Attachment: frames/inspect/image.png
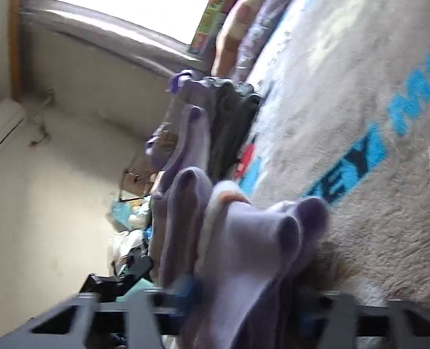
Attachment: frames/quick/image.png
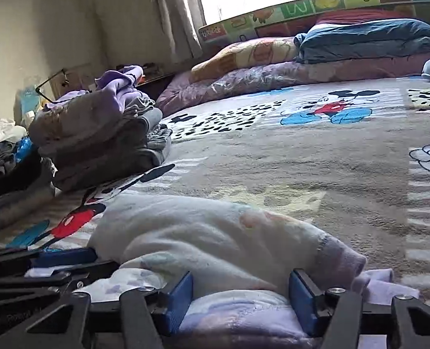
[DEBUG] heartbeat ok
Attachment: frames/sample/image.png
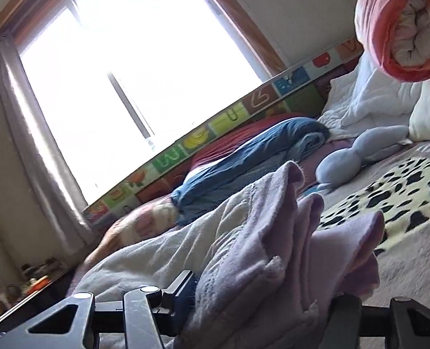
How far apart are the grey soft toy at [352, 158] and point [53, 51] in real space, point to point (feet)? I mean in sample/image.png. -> 6.3 feet.
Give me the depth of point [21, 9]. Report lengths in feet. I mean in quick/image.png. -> 5.5 feet.
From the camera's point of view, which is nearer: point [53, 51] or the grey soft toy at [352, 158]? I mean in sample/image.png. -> The grey soft toy at [352, 158].
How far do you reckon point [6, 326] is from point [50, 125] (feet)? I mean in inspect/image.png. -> 5.6 feet.
